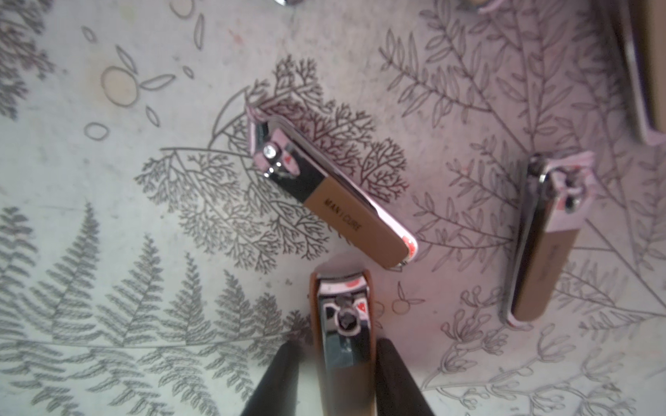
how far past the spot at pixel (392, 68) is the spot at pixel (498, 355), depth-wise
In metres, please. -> ~0.032 m
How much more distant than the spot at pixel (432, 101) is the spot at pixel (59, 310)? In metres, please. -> ~0.021 m
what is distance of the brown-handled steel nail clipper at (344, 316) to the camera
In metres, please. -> ~0.079 m
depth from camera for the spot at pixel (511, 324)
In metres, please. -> ~0.094 m
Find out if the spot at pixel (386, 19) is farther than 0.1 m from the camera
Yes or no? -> no
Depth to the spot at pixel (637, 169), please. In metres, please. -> ~0.076 m
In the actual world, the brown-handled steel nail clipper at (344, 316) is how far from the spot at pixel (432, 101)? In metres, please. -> ~0.062 m
